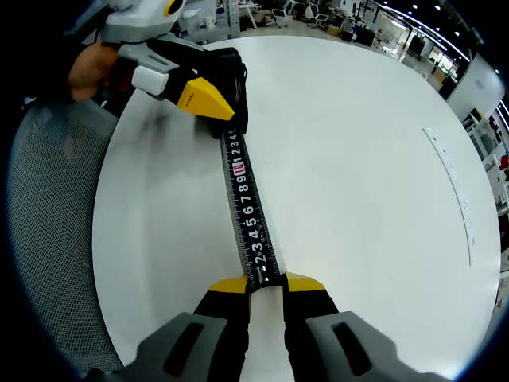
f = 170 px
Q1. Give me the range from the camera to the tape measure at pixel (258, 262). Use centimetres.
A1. Close to 12 centimetres.

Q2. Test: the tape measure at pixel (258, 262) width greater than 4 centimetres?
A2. nope

